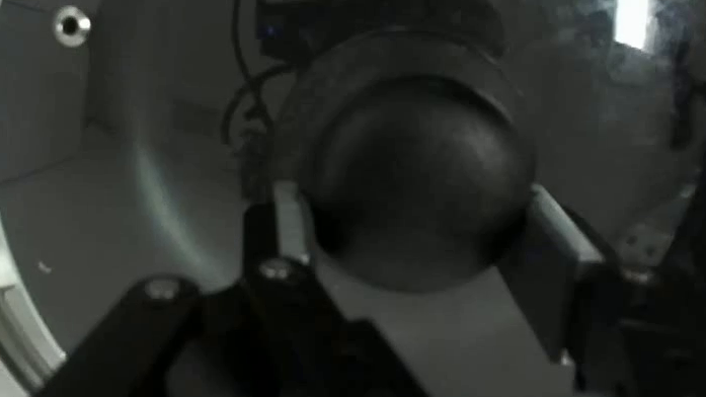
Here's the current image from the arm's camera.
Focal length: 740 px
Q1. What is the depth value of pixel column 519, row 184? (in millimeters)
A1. 164 mm

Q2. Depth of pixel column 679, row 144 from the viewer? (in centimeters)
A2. 21.6 cm

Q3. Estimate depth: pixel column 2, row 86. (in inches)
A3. 7.9 in

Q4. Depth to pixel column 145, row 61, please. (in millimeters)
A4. 202 mm

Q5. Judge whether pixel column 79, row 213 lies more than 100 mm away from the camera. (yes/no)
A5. yes

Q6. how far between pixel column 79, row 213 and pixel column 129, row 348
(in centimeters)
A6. 12.0 cm

